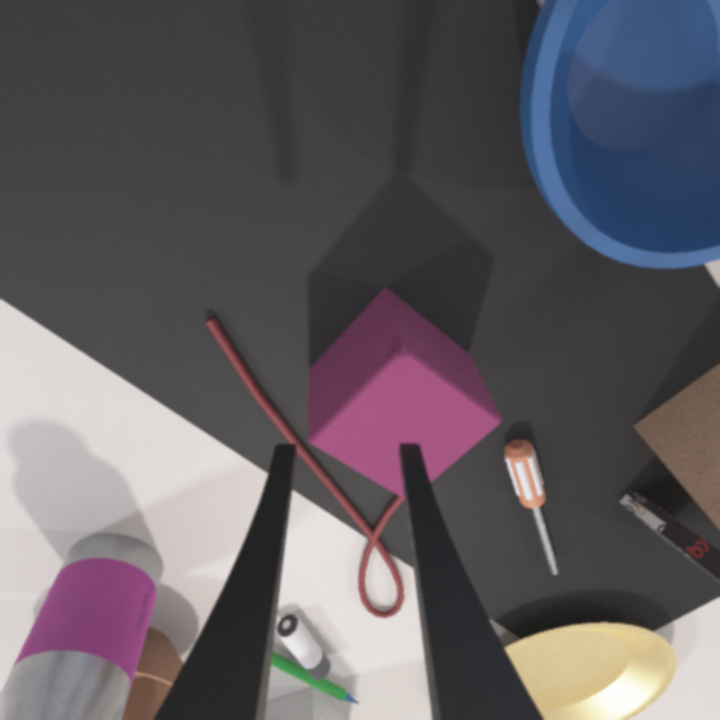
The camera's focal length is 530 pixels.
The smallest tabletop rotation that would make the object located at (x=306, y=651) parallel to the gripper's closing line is 69°.
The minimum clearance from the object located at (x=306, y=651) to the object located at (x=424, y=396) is 14.5 cm.
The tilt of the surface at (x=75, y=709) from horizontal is 60°.
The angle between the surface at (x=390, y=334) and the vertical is 0°.
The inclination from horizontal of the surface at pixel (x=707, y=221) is 75°.
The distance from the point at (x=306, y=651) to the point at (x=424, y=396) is 21.3 cm.
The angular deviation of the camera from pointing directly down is 31°.
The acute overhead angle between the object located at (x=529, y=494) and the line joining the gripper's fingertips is 68°.
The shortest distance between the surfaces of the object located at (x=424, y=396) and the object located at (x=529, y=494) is 4.9 cm.
